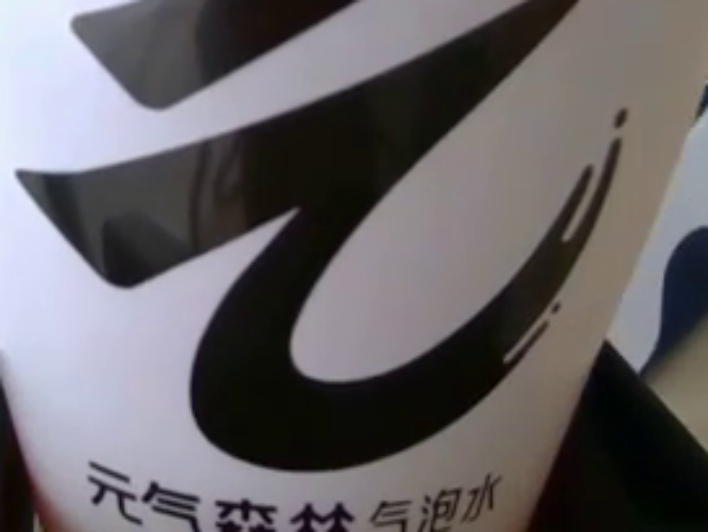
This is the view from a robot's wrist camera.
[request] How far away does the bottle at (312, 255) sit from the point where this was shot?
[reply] 6.3 cm.
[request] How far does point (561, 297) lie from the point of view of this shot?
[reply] 7.3 cm.
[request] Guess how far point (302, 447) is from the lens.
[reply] 7.1 cm.
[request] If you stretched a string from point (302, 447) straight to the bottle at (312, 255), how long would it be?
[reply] 1.8 cm.
